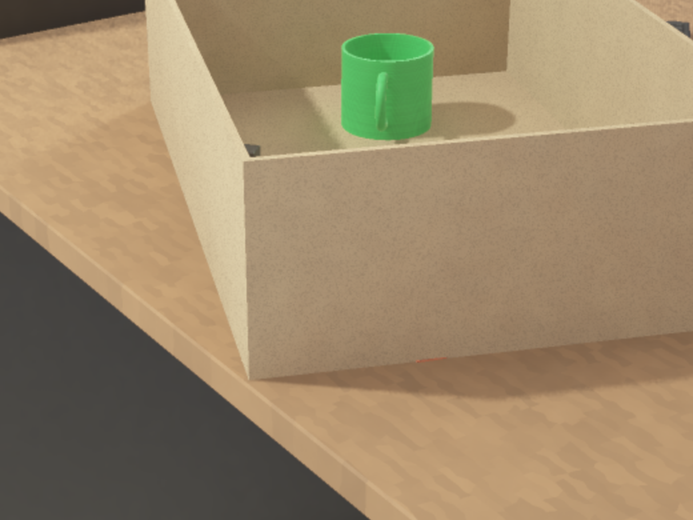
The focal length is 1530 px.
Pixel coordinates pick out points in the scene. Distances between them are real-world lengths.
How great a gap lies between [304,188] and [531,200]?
0.17 m

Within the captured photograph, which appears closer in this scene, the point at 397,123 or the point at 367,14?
the point at 397,123

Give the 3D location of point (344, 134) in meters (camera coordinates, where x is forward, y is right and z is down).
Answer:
(1.531, -0.002, -0.126)

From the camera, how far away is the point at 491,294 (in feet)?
3.66

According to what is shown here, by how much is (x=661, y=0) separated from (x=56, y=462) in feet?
3.32

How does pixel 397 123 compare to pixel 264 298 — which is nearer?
pixel 264 298

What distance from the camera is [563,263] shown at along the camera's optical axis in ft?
3.67

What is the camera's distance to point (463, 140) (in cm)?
106.1

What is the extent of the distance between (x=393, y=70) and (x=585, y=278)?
42.5 cm

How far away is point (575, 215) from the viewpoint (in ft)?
3.62

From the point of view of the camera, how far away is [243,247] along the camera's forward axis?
1.06m

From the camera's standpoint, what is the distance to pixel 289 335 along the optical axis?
1.09 meters

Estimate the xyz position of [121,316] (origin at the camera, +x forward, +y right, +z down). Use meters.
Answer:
(2.073, -0.306, 0.077)

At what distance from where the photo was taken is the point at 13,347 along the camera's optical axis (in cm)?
198.9

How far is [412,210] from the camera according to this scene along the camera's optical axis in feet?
3.52

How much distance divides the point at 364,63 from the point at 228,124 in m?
0.42

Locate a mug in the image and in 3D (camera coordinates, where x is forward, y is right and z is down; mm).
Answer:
(387, 86), at (1491, 39, -169)
